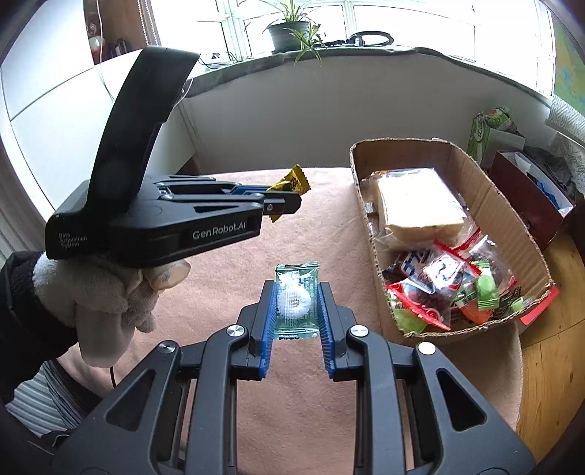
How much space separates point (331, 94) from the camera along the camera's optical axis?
0.622 m

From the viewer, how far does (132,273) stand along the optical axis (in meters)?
0.095

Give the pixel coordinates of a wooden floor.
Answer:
(548, 365)

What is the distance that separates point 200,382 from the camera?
0.162 feet

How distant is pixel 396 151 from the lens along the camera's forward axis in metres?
0.286

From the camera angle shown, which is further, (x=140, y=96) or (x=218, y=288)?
(x=218, y=288)

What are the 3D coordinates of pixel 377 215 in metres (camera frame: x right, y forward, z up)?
(0.104, 0.265, 0.019)

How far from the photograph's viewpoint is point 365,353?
6.6 centimetres

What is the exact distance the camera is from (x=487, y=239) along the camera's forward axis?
0.159m

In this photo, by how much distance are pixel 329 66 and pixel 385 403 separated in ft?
2.479

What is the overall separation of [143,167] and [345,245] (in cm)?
21.2

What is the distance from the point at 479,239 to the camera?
16.7 cm

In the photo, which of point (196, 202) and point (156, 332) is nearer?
point (196, 202)

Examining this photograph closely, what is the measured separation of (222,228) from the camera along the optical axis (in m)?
0.108

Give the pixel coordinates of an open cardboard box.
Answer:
[508, 219]

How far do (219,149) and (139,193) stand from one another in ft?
2.759

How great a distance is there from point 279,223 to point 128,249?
22.1cm

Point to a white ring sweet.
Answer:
(295, 299)

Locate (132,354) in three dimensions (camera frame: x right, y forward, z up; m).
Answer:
(-0.186, 0.180, -0.143)
